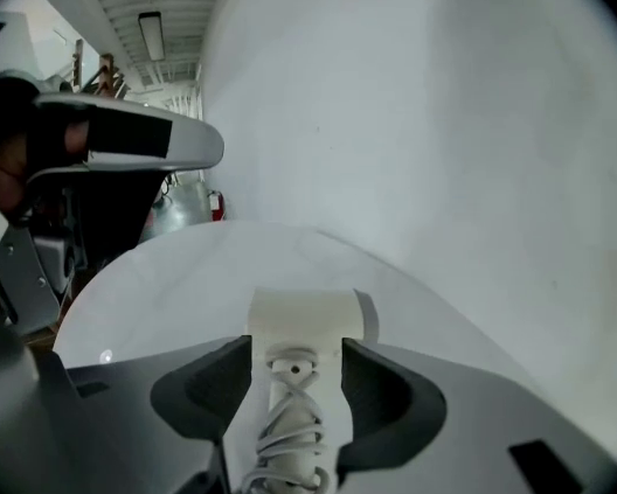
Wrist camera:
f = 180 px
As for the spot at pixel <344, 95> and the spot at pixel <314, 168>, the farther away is the spot at pixel <314, 168>.
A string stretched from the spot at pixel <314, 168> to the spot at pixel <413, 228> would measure 26.9 cm.
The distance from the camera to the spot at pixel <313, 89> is 32.8 cm.
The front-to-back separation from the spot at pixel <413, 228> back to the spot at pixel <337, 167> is 9.8 cm.
